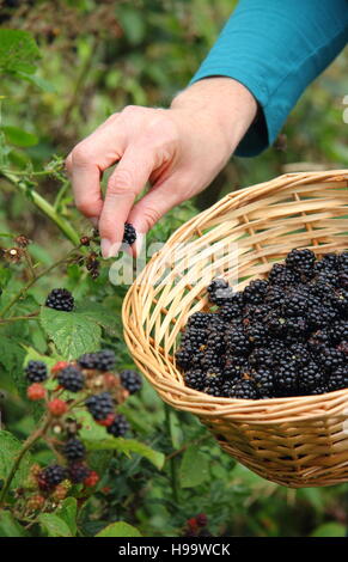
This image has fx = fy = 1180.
Work out how far the green leaf seen at x=128, y=449 is from the camera's viewpoint.
0.825m
Work out how far pixel x=309, y=415 is from the camera's viewpoint.
0.797m
Work out how far pixel x=306, y=69 is from the camera's viewpoint.
1.165m
Work out how far pixel x=287, y=11 is from the camera's viewpoint.
1.142m
Work out how far pixel x=267, y=71 is from the camera's viewpoint.
1.117m
